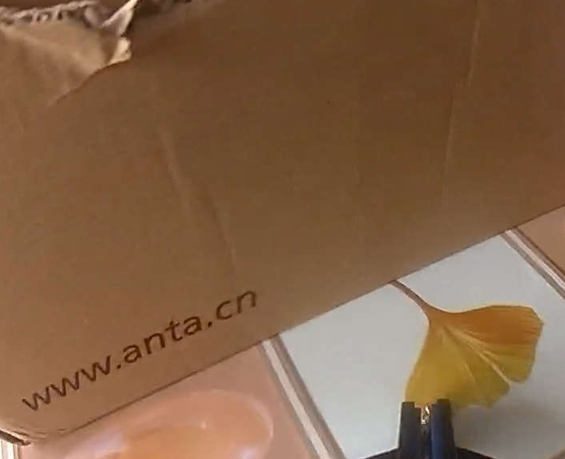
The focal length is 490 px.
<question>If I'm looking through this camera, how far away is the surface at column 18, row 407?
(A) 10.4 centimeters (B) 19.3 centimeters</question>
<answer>(A) 10.4 centimeters</answer>
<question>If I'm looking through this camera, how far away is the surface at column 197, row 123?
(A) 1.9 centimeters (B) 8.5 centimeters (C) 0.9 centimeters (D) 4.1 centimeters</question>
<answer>(B) 8.5 centimeters</answer>
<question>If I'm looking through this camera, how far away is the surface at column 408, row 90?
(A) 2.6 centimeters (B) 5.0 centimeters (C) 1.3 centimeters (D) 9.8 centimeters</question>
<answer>(D) 9.8 centimeters</answer>
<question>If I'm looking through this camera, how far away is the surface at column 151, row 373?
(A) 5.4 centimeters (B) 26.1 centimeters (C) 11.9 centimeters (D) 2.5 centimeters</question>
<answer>(C) 11.9 centimeters</answer>
